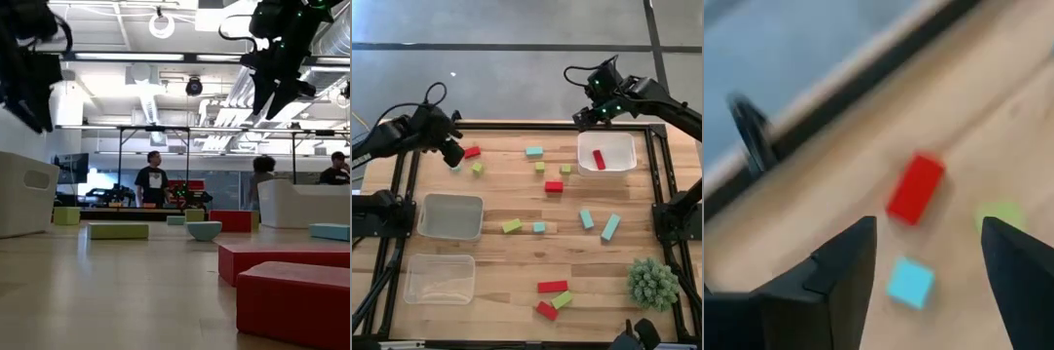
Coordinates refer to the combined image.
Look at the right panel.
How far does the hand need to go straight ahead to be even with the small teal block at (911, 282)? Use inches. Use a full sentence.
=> The small teal block at (911, 282) lies ahead of the gripper tips, along the gripper axis, by 4.1 inches.
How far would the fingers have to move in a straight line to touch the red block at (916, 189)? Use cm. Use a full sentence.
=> The Euclidean distance from the gripper fingertips to the red block at (916, 189) is 15.2 centimeters.
